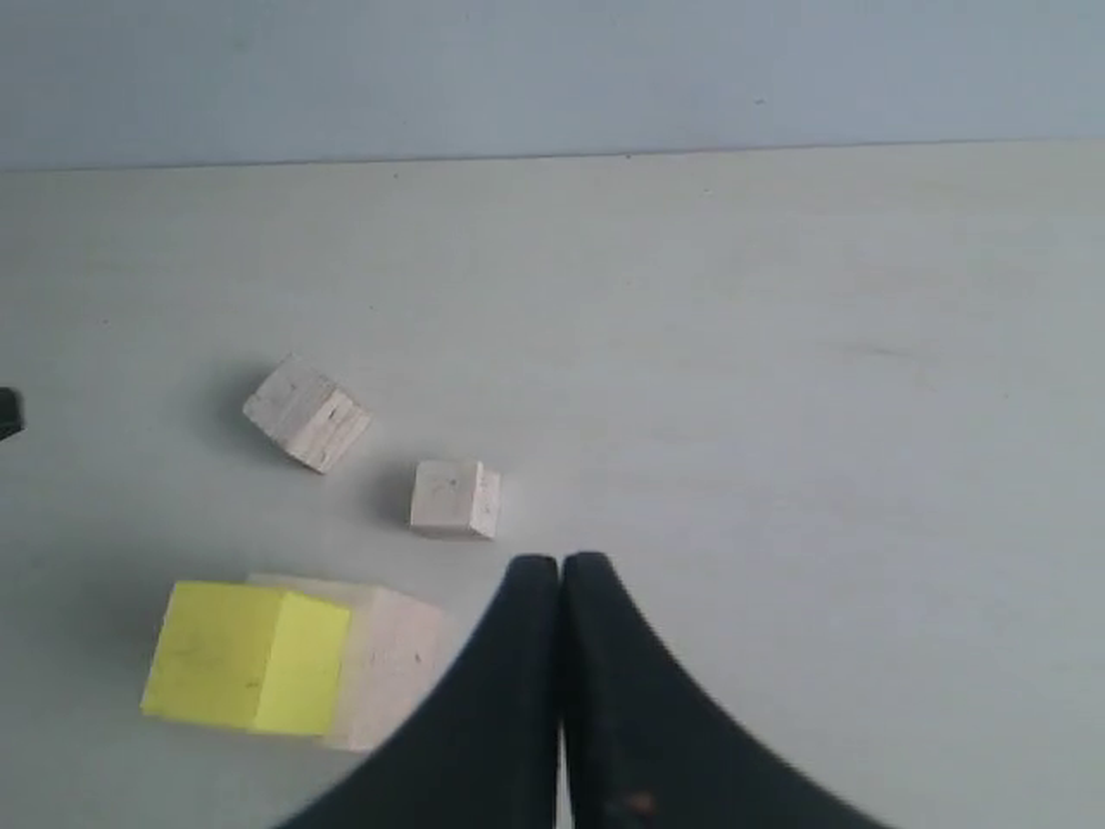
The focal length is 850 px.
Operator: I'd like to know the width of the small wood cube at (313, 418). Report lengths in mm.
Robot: About 68 mm.
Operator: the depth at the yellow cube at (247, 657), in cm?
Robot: Close to 37.0 cm.
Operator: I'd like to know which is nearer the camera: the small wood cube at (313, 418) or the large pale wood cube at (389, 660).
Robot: The large pale wood cube, I think.
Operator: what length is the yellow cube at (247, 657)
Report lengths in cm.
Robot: My estimate is 8.1 cm.
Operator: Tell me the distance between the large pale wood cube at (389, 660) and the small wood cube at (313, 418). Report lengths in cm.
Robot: Roughly 16.1 cm.
